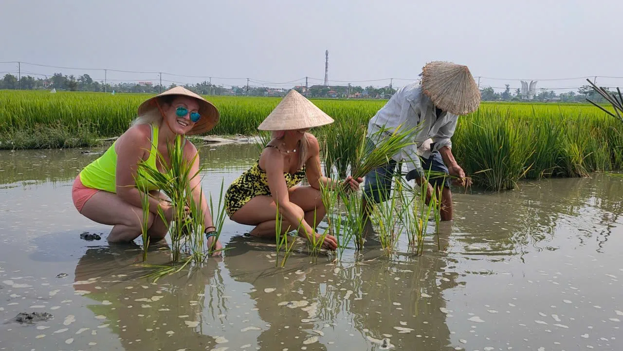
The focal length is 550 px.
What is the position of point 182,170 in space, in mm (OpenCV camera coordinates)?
(-663, -24, 2844)

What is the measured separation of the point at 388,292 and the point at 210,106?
1443mm

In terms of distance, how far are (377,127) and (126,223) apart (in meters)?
1.67

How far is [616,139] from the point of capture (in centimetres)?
679

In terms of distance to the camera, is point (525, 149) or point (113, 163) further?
point (525, 149)

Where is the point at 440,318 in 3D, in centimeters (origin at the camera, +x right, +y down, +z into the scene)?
(54, 60, 233)

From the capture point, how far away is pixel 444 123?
144 inches

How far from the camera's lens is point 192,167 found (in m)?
3.12

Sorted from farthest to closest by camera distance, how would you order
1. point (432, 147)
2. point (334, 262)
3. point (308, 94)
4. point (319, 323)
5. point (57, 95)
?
point (308, 94) → point (57, 95) → point (432, 147) → point (334, 262) → point (319, 323)

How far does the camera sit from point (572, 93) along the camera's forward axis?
2852 centimetres

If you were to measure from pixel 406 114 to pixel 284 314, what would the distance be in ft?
5.34

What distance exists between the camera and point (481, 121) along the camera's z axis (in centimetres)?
559

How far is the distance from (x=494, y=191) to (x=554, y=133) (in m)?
1.20

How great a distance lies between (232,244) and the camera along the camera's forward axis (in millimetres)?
3408

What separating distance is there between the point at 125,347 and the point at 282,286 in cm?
86

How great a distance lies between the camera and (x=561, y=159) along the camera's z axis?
617 centimetres

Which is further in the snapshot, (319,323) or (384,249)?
(384,249)

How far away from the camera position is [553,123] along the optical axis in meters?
6.31

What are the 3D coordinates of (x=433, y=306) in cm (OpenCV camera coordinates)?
(54, 58, 246)

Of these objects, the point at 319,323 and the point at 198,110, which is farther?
the point at 198,110

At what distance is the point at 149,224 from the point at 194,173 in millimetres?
399

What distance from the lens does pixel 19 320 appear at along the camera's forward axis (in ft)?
7.16

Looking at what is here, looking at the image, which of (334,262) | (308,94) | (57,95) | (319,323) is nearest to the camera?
(319,323)
